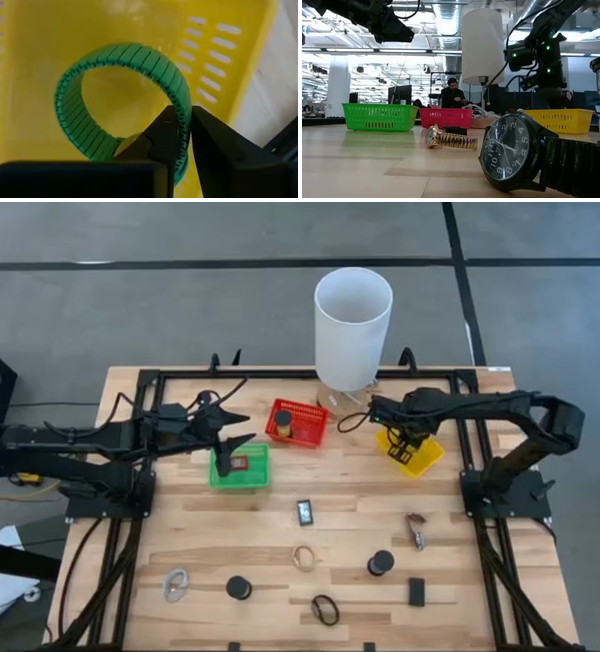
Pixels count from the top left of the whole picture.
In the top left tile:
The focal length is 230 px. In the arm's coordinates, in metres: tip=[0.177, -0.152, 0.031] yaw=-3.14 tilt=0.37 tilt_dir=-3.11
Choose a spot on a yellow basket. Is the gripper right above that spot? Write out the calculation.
Yellow basket: pixel (240, 32)
Spot straight below the gripper: (156, 85)
Gap right in the image: about 0.025 m
Gap up in the image: about 0.038 m
Image right, in the arm's axes = (cos(yaw), sin(yaw)) = (cos(-3.14), sin(-3.14)) = (-1.000, -0.002)
Image up, in the arm's axes = (-sin(yaw), cos(yaw)) = (0.002, -1.000)
Move = gap right * image right + gap up * image up = 0.025 * (-1.000, -0.002) + 0.038 * (0.002, -1.000) = (-0.025, -0.038) m
Goal = tip + move = (0.177, -0.152) + (-0.025, -0.038) = (0.152, -0.190) m
Distance to move = sqrt((-0.025)^2 + (-0.038)^2) = 0.045 m
Lined up (within 0.02 m)? 0.045 >= 0.02, so no
